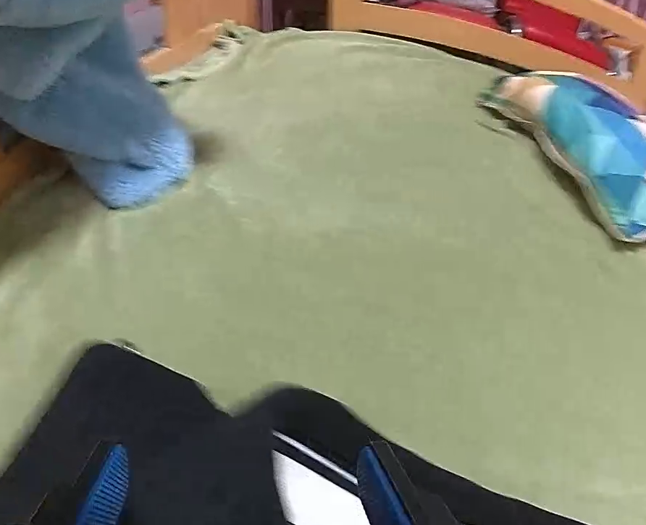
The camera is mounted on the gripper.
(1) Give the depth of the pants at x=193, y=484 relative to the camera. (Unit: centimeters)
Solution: 18.4 cm
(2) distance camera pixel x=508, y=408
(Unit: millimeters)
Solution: 267 mm
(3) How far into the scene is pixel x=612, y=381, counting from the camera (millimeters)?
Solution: 292 mm
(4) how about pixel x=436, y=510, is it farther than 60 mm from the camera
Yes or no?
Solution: yes
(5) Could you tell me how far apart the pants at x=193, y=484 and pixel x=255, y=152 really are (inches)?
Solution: 14.6 in
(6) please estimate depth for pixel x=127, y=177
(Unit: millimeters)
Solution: 391 mm
